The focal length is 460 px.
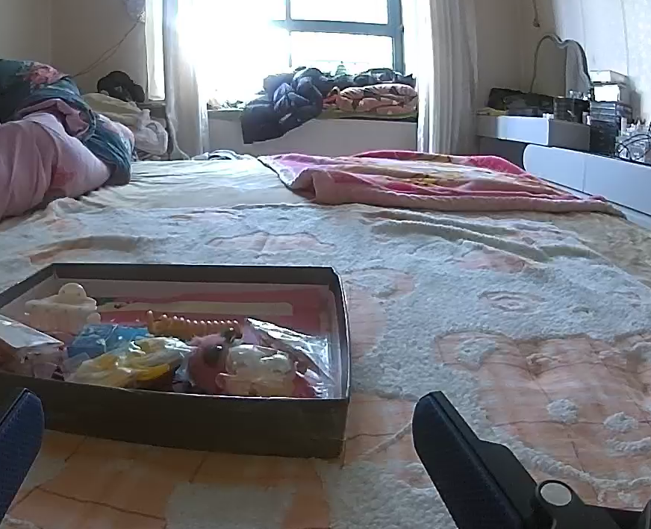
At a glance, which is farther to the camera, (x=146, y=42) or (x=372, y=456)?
(x=146, y=42)

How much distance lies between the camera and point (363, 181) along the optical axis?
2.987 feet

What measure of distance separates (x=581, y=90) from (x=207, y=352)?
9.202 feet

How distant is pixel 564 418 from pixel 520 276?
286 mm

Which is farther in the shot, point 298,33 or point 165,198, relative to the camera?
point 298,33

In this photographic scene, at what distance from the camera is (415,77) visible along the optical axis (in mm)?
3017

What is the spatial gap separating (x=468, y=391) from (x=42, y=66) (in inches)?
62.75

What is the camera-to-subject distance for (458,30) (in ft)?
8.74

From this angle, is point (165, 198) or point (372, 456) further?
point (165, 198)

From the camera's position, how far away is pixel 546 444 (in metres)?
0.24

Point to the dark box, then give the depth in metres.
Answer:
[158, 424], 0.226 metres

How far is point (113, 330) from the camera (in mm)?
317

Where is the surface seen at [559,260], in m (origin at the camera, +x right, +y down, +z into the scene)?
(0.333, -0.006, 0.587)

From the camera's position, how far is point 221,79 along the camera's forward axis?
3.03m

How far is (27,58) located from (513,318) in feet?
9.77

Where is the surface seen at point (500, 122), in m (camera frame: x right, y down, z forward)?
(1.137, -0.871, 2.656)

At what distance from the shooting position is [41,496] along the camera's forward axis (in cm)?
17.3

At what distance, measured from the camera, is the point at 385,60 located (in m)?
3.37
